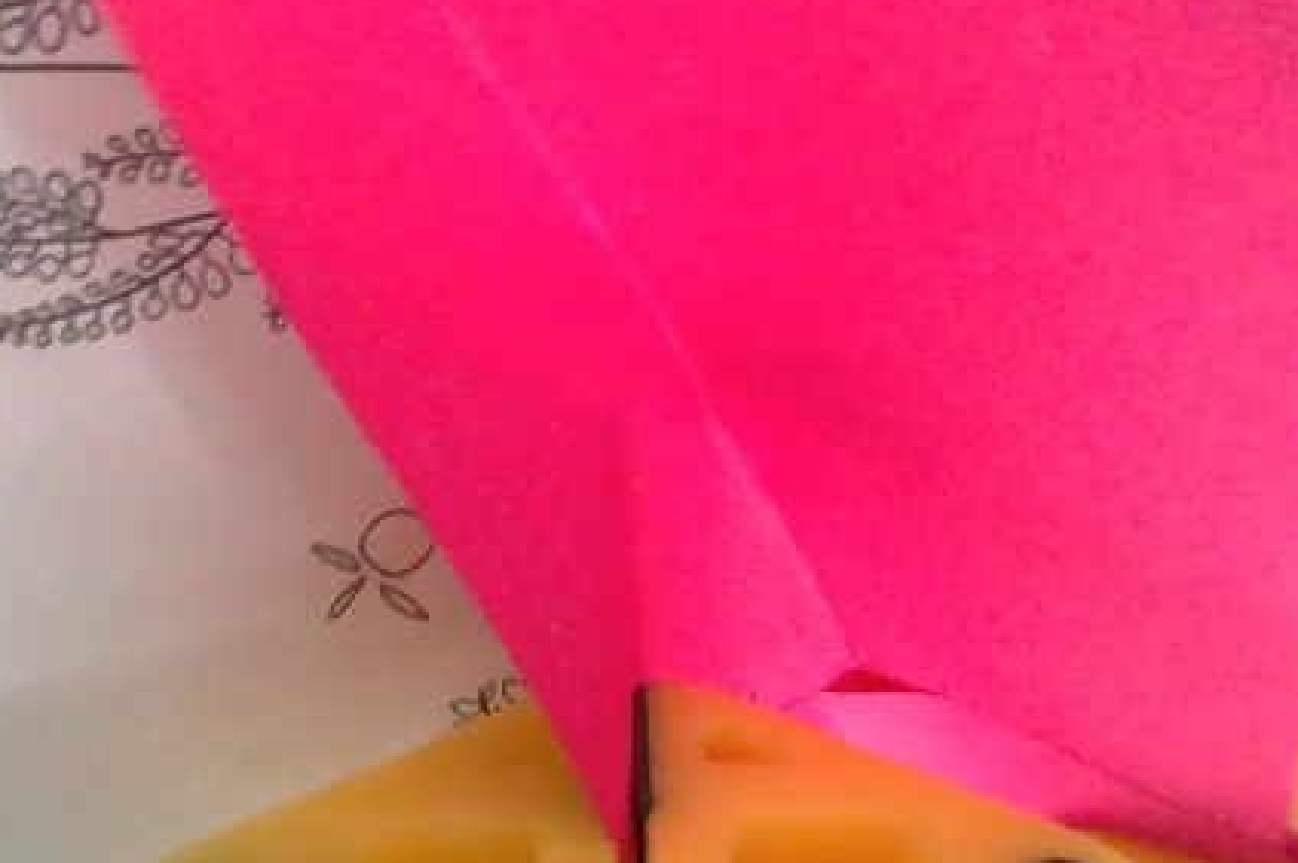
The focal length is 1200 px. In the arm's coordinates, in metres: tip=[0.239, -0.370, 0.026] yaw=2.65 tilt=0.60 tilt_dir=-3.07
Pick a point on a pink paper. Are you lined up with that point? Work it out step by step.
Pink paper: pixel (800, 56)
Going straight down, the gripper lands at: (609, 717)
Offset right in the picture: about 0.014 m
Offset up in the picture: about 0.053 m
Picture right, in the arm's axes = (cos(yaw), sin(yaw)) = (cos(2.65), sin(2.65)) = (-0.882, 0.472)
Picture up, in the arm's axes = (-sin(yaw), cos(yaw)) = (-0.472, -0.882)
Move = offset right * picture right + offset up * picture up = 0.014 * (-0.882, 0.472) + 0.053 * (-0.472, -0.882) = (-0.037, -0.040) m
Target = tip + move = (0.239, -0.370) + (-0.037, -0.040) = (0.202, -0.410) m
Length of the move = sqrt((-0.037)^2 + (-0.040)^2) = 0.054 m
Lined up (within 0.02 m)? 0.054 >= 0.02, so no
